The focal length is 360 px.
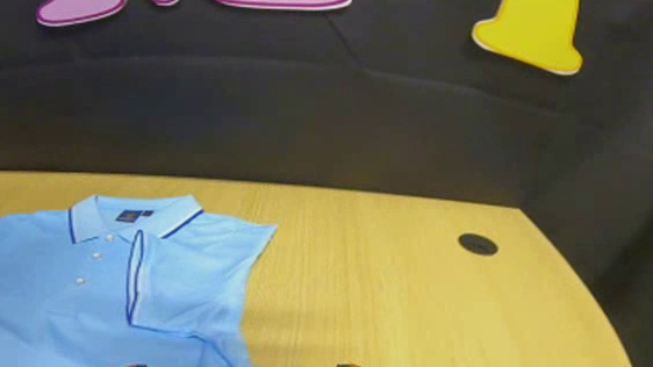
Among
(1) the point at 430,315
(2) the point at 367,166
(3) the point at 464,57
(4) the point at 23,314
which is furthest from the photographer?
(2) the point at 367,166

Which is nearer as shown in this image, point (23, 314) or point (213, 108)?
point (23, 314)

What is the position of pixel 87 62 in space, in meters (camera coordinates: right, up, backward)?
(-0.309, 0.216, -0.377)

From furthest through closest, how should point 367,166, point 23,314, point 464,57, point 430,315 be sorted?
point 367,166, point 464,57, point 430,315, point 23,314

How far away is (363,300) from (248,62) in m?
0.347

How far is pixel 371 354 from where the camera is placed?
0.261 metres

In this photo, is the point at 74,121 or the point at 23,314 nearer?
the point at 23,314

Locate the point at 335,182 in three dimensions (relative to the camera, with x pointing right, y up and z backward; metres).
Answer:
(0.014, 0.001, -0.561)

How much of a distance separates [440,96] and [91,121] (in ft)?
1.698

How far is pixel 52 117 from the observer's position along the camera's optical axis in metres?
0.424

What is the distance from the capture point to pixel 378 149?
52.6 cm

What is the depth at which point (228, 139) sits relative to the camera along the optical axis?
49.9 centimetres

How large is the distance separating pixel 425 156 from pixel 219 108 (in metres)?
0.316

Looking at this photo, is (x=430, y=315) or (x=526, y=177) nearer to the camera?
(x=430, y=315)

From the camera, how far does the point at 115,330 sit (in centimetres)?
22.7

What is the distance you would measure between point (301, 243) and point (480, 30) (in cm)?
41.6

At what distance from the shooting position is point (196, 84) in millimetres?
433

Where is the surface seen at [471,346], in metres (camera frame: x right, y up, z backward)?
(0.152, -0.163, -0.281)

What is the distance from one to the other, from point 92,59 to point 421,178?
1.751 ft

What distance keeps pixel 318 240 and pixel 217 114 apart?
0.240m

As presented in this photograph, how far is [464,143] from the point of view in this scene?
0.519 m

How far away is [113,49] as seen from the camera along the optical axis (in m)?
0.373

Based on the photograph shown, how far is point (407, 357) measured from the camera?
26.2 centimetres
